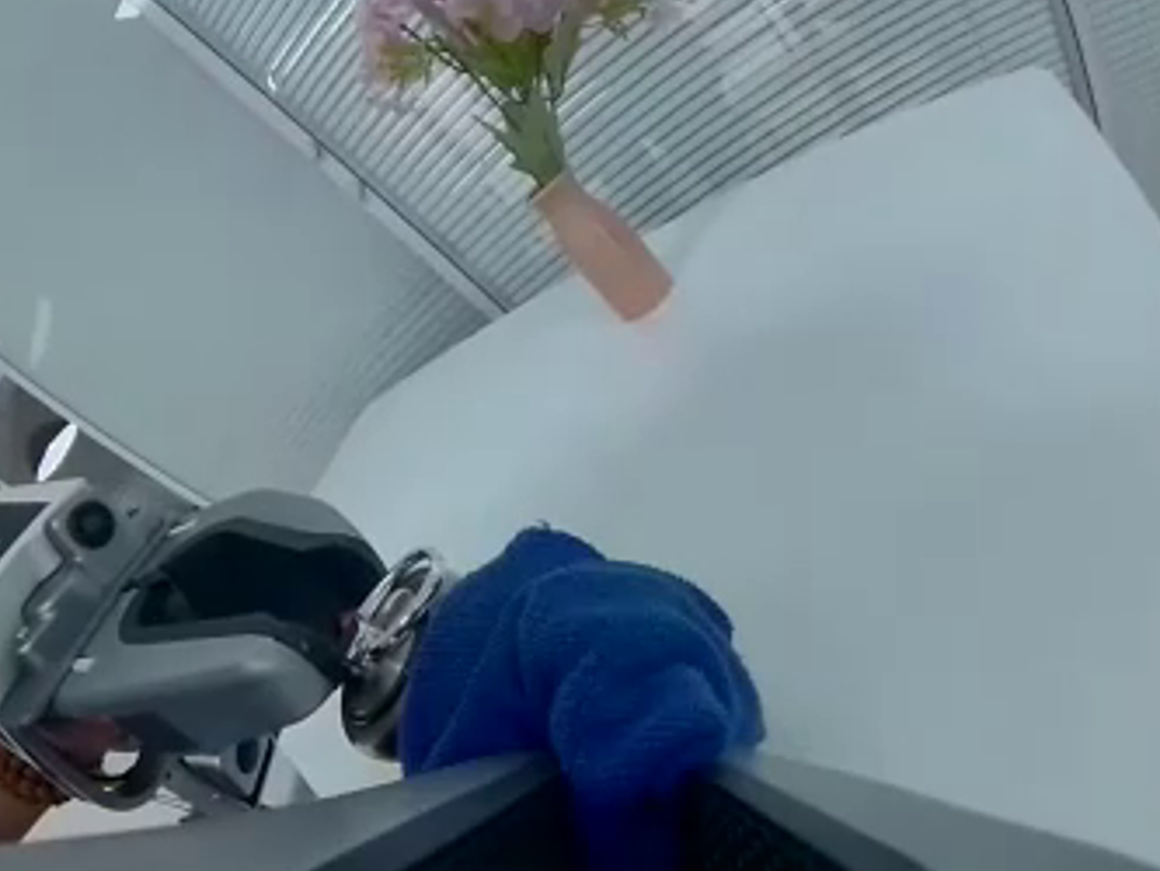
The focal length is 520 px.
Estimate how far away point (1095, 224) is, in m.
0.193
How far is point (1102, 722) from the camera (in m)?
0.118
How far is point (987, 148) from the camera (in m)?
0.264
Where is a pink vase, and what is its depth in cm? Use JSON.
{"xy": [593, 235], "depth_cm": 37.0}
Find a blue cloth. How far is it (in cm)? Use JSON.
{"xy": [580, 656], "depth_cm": 9.8}
